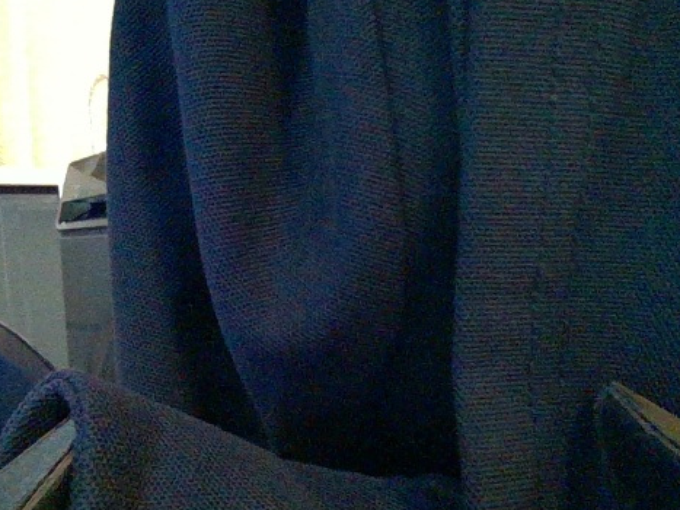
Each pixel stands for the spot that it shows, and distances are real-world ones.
Going straight from the spot at column 271, row 249 to the spot at column 555, row 295 covers 2 inches.
Comparing the spot at column 245, row 108 with the spot at column 462, row 408, the nearer to the camera is the spot at column 462, row 408.
From the spot at column 462, row 408 to the spot at column 254, row 289 it is 2 inches.
The camera sees the spot at column 555, row 295 at a depth of 4 inches.
The depth of the spot at column 463, row 107 is 4 inches.
The spot at column 252, row 279 is at a depth of 5 inches.
The spot at column 254, row 289 is at a depth of 5 inches.
From the viewpoint of this photo, the spot at column 271, row 249 is 5 inches away.
